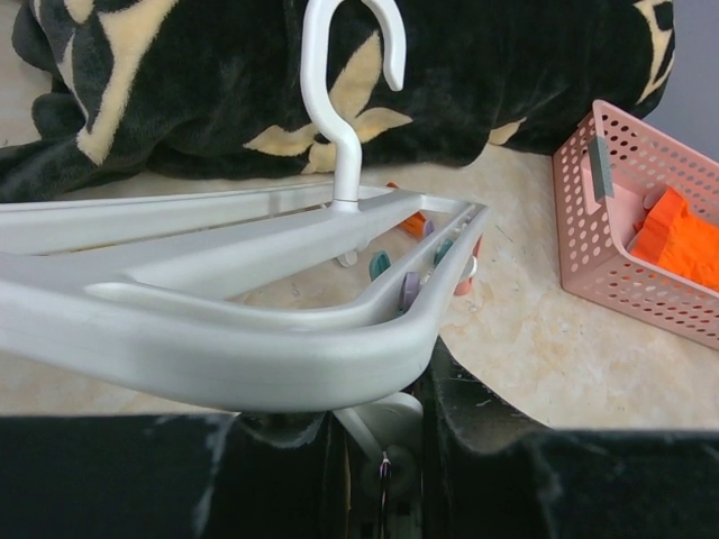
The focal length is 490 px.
Looking at this photo, what's the depth of pixel 342,67 (millimeters)?
Answer:
321
Looking at this photo, what's the depth of pixel 70,395 (millimeters)?
Answer:
279
Looking at this photo, what's the depth of pixel 74,113 (millimeters)?
Answer:
313
Looking at this photo, what's the depth of pixel 273,244 (millimeters)?
Answer:
163
Looking at this photo, what's the depth of pixel 531,21 (millimeters)?
Answer:
384
Looking at this photo, what's the depth of pixel 579,368 (millimeters)?
Answer:
428
depth from camera for pixel 480,330
(in millimeters)
Answer:
407
